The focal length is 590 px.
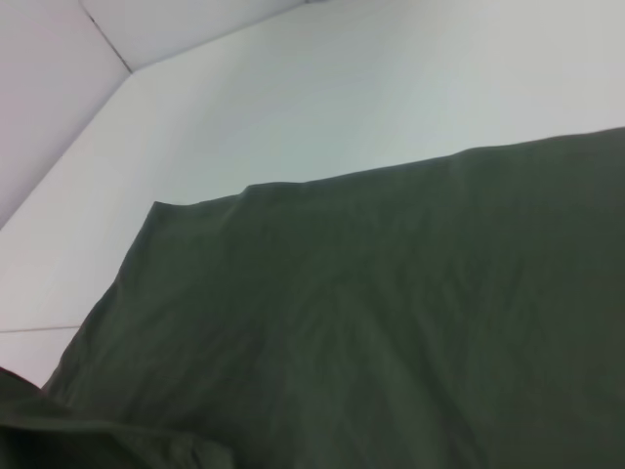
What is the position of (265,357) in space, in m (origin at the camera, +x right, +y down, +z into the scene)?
(-0.037, 0.084, 0.417)

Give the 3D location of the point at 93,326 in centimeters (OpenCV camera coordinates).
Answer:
(-20.7, 8.3, 54.9)

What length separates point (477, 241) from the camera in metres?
0.396

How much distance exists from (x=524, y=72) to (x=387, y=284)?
9.81 inches

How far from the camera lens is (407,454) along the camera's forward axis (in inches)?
12.36

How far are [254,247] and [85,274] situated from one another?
0.236 meters

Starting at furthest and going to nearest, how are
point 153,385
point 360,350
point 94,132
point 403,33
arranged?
point 94,132, point 403,33, point 153,385, point 360,350

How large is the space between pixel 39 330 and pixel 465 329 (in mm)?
453

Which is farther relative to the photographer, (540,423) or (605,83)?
(605,83)

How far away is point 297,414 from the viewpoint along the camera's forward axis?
36.8 centimetres

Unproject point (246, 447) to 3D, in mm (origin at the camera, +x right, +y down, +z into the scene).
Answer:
(-44, 130, 368)

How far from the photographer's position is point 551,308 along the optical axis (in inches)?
13.15

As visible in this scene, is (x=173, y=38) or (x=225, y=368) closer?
(x=225, y=368)

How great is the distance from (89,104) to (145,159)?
1.059ft

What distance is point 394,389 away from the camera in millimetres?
347

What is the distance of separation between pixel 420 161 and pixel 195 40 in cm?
65.9

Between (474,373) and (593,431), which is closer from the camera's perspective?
(593,431)

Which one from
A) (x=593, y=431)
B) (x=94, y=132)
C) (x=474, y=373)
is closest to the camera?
(x=593, y=431)

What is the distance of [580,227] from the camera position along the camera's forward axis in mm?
361

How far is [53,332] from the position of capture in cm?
59.4

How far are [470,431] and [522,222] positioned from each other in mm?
147

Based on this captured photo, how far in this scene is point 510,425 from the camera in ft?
0.981

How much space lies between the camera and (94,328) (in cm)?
54.6
